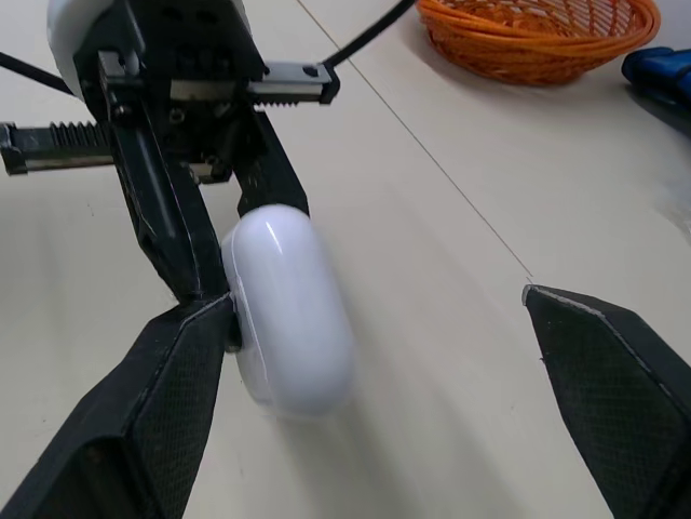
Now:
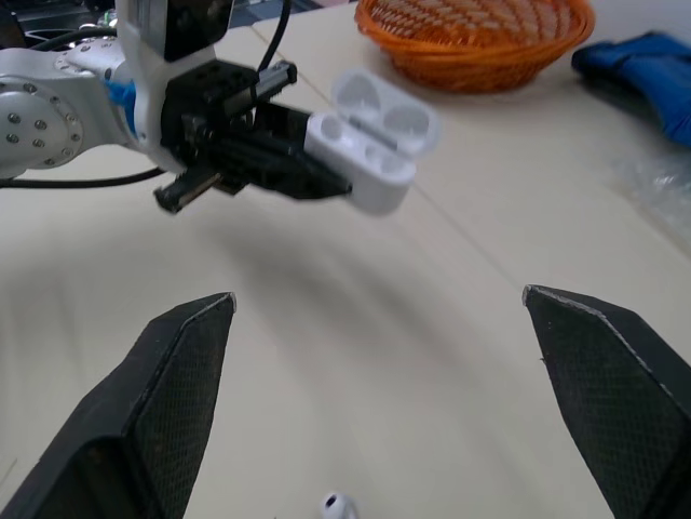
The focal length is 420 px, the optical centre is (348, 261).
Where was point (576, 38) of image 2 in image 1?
[642, 37]
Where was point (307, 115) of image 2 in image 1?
moved
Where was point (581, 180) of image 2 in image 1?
[629, 197]
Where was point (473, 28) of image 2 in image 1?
[518, 12]
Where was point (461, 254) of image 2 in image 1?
[501, 266]
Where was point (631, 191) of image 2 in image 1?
[682, 218]
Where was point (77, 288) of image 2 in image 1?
[40, 250]
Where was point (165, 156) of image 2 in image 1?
moved
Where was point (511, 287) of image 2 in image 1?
hidden
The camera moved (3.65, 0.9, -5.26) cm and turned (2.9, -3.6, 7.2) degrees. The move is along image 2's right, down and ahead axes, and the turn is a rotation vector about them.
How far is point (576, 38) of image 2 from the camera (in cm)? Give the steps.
Same point in image 1: (642, 37)
Lens distortion: small
With the camera's turn undone = (642, 37) rotated by (-2.9, 3.6, -7.2) degrees = (644, 17)
Disparity in x = 644 - 576 = 68 px
Pixels from centre = 644 - 348 = 296 px
Depth = (focal length × move right - pixels from centre × move ahead) / disparity = (420 × 3.65 - 296 × (-5.26)) / 68 = (1533 - (-1556.96)) / 68 = 3089.96 / 68 = 45.4 cm
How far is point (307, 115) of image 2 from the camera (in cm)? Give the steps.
Same point in image 1: it moved, so can't triangulate
Depth ≈ 23.8 cm
